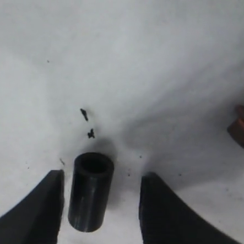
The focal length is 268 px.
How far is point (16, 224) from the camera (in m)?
0.075
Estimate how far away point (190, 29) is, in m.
0.091
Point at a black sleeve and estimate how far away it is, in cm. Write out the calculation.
Pixel: (90, 192)
Edge pixels: (85, 232), (95, 152)
Apparent size = sqrt((95 - 85)**2 + (232 - 152)**2) = 81 px
True size ~ 3.8 cm
Depth = focal length * true size / apparent size = 268 * 3.8 / 81 = 12.6 cm
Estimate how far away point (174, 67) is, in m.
0.098
